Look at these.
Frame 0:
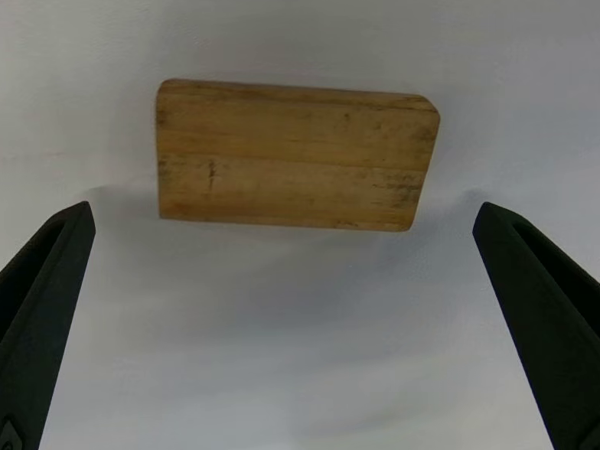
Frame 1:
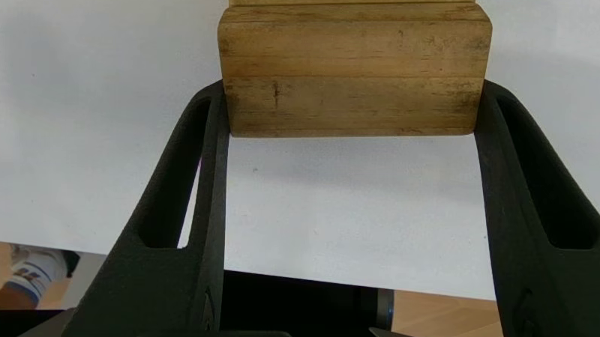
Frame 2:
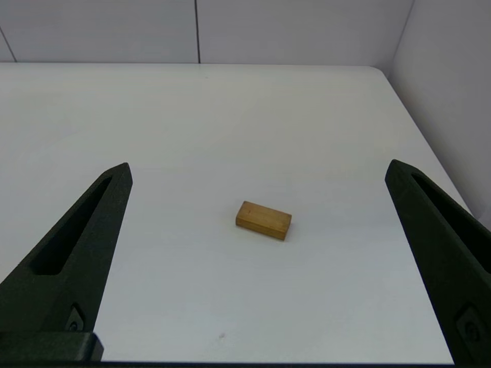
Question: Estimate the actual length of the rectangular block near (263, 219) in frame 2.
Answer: 5.7 cm

